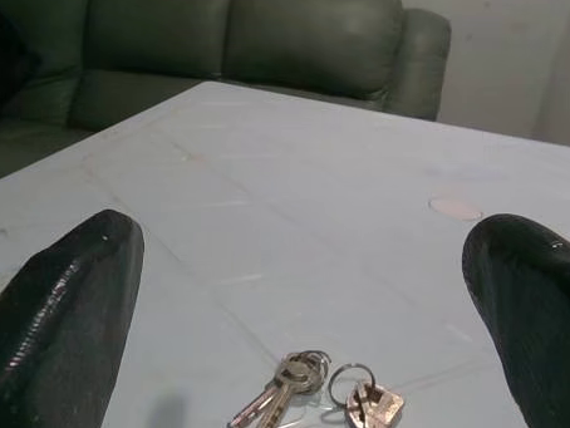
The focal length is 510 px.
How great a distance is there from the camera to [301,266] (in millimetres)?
348

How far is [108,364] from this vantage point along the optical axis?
8.2cm

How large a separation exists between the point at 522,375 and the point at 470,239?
0.095 ft

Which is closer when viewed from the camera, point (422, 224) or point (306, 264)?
point (306, 264)

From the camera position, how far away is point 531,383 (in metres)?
0.083

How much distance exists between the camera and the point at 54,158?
1.520 ft

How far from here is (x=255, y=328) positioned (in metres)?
0.278

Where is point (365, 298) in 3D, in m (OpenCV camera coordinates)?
(0.050, 0.052, 0.321)

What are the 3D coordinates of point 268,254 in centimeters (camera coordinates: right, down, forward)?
(-1.3, 2.8, 35.8)

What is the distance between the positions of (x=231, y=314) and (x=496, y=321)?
208mm

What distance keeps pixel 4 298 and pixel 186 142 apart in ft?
1.684

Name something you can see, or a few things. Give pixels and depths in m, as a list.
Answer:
- keys (330, 397): 0.236 m

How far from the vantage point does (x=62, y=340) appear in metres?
0.064

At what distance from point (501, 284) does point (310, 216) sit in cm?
33.8

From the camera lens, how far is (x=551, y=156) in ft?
2.512

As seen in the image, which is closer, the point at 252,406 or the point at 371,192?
the point at 252,406

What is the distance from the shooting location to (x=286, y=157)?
0.569 meters
